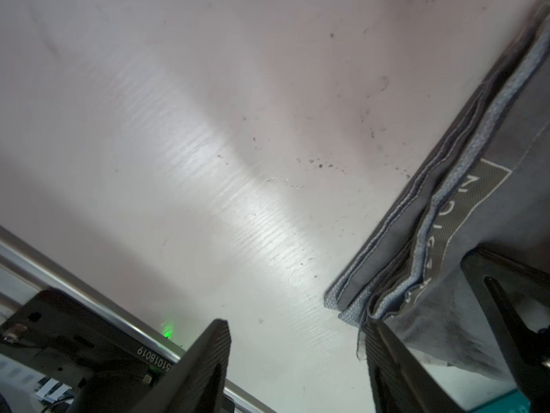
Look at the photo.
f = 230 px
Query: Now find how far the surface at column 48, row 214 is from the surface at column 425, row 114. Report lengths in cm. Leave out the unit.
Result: 23.5
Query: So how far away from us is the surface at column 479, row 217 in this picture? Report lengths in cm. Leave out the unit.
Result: 14.5
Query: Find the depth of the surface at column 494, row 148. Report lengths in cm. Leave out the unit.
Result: 12.6
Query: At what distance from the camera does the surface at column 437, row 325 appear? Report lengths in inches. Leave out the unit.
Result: 7.6
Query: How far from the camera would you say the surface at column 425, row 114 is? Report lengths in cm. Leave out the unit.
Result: 12.4
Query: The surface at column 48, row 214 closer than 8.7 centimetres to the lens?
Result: No.
